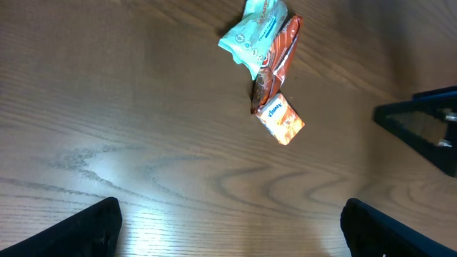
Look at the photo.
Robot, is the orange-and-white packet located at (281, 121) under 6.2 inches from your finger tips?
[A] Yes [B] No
B

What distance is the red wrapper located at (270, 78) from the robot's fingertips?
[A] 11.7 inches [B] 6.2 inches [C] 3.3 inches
A

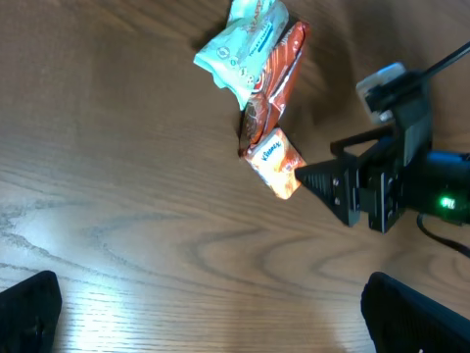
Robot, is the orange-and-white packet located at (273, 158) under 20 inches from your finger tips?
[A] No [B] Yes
B

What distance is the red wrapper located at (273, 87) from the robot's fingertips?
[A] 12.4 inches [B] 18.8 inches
A

